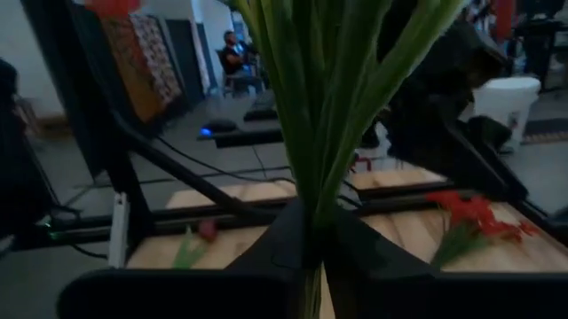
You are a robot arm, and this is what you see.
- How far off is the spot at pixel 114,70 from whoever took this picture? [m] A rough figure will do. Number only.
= 3.31
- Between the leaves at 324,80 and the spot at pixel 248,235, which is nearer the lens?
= leaves at 324,80
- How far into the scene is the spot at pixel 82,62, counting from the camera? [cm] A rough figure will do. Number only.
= 45
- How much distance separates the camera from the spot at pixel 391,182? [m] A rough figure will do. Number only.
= 0.65
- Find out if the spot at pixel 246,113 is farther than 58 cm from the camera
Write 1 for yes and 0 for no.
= 1
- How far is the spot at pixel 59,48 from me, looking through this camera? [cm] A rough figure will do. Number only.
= 44
